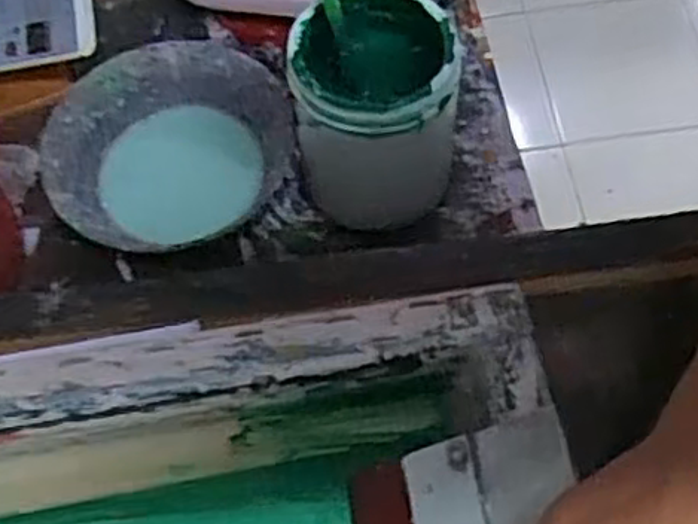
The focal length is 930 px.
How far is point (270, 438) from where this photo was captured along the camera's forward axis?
415 millimetres

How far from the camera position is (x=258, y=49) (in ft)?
2.333

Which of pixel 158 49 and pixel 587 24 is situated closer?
pixel 158 49

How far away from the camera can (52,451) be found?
415 mm

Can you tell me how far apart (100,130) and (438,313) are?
13.15 inches

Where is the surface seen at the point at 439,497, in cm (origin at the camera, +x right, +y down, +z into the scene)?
(3.7, 9.3, 37.6)

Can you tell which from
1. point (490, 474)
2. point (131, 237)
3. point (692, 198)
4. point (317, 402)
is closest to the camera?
point (490, 474)

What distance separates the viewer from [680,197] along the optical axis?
1.522 metres

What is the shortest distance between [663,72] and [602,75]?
135 millimetres

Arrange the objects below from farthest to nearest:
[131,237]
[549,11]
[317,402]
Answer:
[549,11], [131,237], [317,402]

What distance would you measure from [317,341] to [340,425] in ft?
0.146

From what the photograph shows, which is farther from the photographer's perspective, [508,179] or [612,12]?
[612,12]

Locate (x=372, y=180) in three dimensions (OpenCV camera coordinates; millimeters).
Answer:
(17, -57, 650)

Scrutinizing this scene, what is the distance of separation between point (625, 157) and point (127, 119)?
109.6 cm

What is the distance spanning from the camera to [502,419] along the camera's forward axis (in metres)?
0.378

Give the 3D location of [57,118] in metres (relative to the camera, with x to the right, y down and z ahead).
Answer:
(-0.190, -0.095, 0.615)

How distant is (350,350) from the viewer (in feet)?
1.299

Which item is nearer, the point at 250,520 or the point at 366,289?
the point at 250,520

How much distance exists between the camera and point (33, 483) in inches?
16.15

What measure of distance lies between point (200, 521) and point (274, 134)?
0.300 meters

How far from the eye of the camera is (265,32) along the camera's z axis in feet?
2.315

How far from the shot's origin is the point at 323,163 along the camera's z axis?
63.9 cm

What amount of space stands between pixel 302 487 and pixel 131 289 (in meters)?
0.126
